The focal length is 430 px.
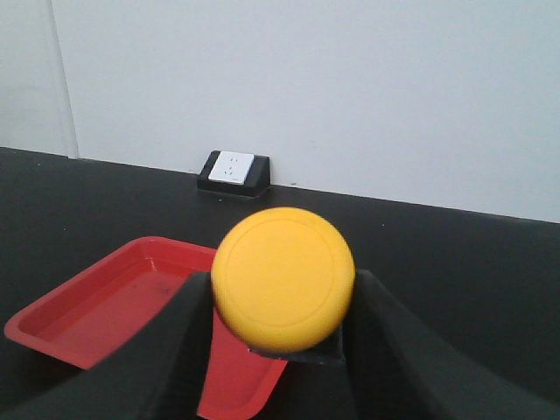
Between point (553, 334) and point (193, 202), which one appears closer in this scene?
point (553, 334)

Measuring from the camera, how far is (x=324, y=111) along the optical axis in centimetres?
91.0

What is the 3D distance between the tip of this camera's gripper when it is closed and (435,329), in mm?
495

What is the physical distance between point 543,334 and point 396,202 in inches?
16.43

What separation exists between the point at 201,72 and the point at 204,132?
0.140 metres

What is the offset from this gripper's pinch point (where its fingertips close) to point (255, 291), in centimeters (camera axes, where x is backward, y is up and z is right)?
(1.5, 0.7, -0.6)

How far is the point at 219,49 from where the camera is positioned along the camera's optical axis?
37.05 inches

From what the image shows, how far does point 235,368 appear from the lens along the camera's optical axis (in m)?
0.481

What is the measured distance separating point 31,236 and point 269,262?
2.614ft

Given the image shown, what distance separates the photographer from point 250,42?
91.0 centimetres

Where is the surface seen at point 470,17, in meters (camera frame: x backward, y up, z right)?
(-0.756, 0.308, 0.331)

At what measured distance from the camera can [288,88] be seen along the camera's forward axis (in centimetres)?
91.9

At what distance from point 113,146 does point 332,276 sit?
1.143 meters

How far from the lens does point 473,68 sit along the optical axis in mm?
783

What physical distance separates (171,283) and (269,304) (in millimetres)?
571

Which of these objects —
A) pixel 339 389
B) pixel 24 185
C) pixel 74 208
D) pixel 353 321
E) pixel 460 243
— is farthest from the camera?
pixel 24 185

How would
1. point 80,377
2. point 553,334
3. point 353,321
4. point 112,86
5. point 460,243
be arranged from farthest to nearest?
point 112,86, point 460,243, point 553,334, point 353,321, point 80,377

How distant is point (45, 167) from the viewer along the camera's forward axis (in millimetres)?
1127

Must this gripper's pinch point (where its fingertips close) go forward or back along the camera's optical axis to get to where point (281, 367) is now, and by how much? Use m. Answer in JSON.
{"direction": "forward", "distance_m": 0.344}

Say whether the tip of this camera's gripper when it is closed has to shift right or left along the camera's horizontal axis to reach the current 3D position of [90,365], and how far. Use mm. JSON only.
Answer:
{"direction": "left", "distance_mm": 196}

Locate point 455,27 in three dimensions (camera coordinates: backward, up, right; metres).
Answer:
(-0.769, 0.297, 0.310)

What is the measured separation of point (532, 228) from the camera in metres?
0.804

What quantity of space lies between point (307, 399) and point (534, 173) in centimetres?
62.9

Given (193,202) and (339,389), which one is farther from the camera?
(193,202)

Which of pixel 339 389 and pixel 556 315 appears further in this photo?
pixel 556 315

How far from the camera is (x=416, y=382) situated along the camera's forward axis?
6.9cm

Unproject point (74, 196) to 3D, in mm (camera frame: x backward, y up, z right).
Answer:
(-950, -2, -445)
